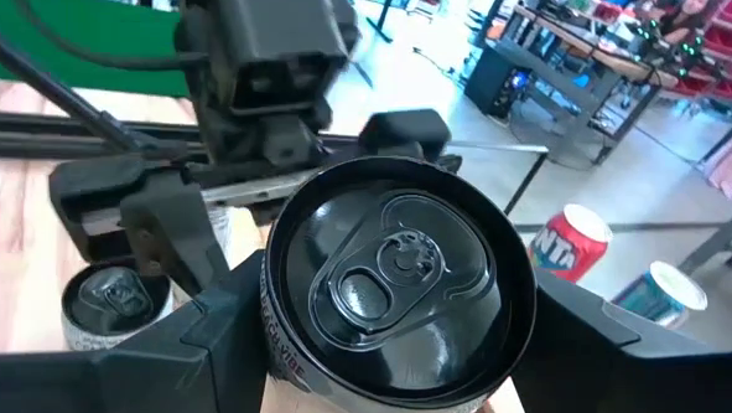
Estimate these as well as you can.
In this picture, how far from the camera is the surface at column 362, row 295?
7.5 centimeters.
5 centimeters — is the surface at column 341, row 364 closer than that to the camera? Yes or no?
No.
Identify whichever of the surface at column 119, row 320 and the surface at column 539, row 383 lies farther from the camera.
The surface at column 119, row 320.
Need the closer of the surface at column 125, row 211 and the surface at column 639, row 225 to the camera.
The surface at column 125, row 211.
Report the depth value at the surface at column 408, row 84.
362.0 centimeters.
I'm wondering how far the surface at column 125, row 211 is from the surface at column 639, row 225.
340.8 centimeters.
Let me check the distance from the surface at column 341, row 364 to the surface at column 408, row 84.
374.4 centimeters.
